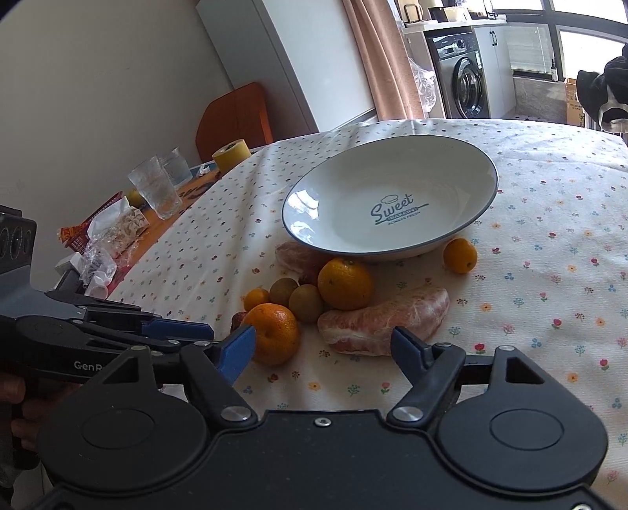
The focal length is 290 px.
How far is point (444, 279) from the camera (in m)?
0.20
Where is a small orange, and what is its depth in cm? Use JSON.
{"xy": [345, 282], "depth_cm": 19.1}
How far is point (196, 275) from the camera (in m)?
0.32
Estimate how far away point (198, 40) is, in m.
1.02
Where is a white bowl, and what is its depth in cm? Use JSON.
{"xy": [389, 199], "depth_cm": 29.0}
